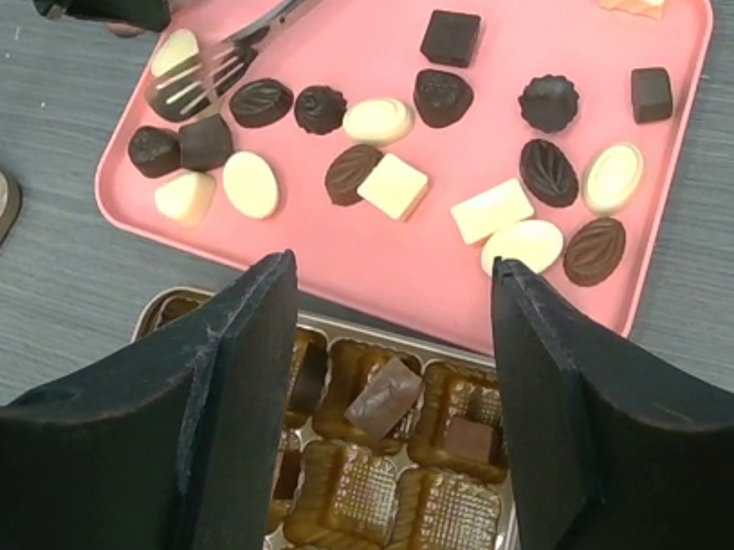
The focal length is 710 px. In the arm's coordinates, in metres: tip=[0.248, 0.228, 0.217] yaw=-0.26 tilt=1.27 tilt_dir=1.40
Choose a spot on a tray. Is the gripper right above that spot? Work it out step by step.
Tray: at (410, 273)
Spot straight below the gripper: (511, 387)
Error right in the image ~ -0.047 m
Error up in the image ~ 0.056 m
Image right, in the arm's axes = (cos(yaw), sin(yaw)) = (cos(-0.26), sin(-0.26)) = (0.966, -0.257)
Image up, in the arm's axes = (-sin(yaw), cos(yaw)) = (0.257, 0.966)
Move = error right * image right + error up * image up = -0.047 * (0.966, -0.257) + 0.056 * (0.257, 0.966) = (-0.031, 0.066) m
New position = tip + move = (0.248, 0.228) + (-0.031, 0.066) = (0.217, 0.294) m
Length of the move = sqrt((-0.031)**2 + 0.066**2) = 0.073 m
Lined up (within 0.02 m)? 0.073 >= 0.02, so no
